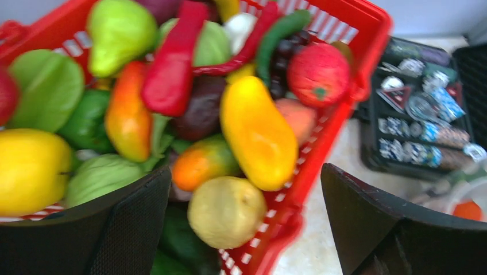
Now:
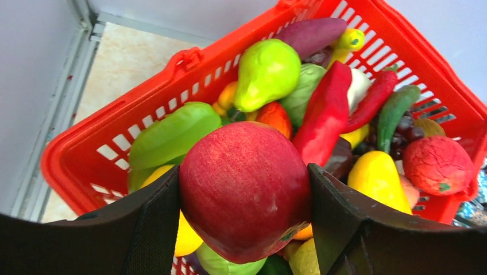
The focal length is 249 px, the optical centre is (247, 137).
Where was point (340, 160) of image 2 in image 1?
[213, 98]
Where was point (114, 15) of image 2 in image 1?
hidden
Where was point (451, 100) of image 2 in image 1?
[344, 13]
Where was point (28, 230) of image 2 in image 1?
on the gripper
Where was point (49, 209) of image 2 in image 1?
out of view
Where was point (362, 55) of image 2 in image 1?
out of view
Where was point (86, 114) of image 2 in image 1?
hidden
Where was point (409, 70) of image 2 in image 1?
out of view
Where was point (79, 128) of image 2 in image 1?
out of view
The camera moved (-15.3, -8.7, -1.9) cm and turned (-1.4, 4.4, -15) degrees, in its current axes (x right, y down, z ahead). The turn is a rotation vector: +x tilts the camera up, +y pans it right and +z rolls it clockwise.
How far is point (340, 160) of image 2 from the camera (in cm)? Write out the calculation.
Match in image 1: (213, 98)
Lens distortion: small
Without the rotation = (213, 98) rotated by (1.4, -4.4, 15) degrees = (206, 81)
Shift in x = 206 - 340 = -134 px
Pixels from centre = 206 - 247 = -41 px
Depth = (focal length · move right - pixels from centre · move ahead) / shift = (249 · (-15.3) - (-41) · (-1.9)) / (-134) = (-3809.7 - 77.9) / (-134) = -3887.6 / (-134) = 29.0 cm
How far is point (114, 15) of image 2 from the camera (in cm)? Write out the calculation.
Match in image 1: hidden, so can't triangulate
Depth ≈ 48.7 cm
